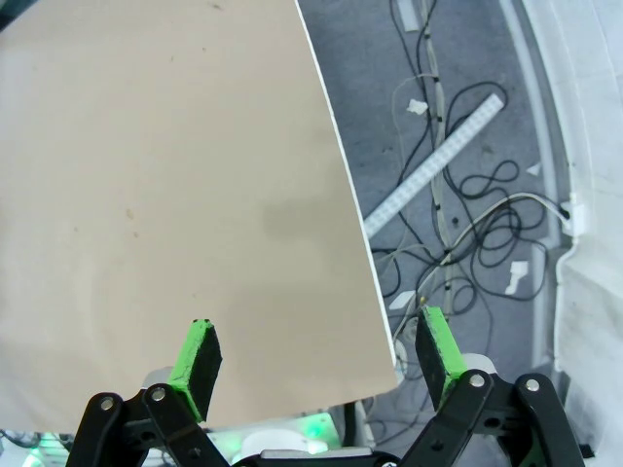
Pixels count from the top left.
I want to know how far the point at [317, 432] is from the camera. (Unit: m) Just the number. 0.584
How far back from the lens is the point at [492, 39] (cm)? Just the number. 111.4
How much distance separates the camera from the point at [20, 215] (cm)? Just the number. 33.0
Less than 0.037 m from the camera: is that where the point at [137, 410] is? nope
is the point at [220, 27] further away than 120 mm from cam yep
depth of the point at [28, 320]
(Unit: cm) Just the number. 36.8
